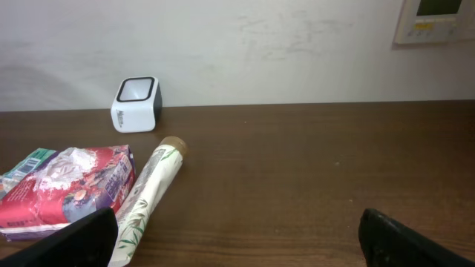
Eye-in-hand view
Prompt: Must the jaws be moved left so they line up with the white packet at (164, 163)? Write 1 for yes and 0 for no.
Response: 1

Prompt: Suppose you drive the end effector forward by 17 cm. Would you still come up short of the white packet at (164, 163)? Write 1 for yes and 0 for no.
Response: 1

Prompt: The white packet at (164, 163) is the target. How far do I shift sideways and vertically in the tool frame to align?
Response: left: 10.3 cm, down: 11.2 cm

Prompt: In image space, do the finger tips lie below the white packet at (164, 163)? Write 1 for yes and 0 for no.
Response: 1

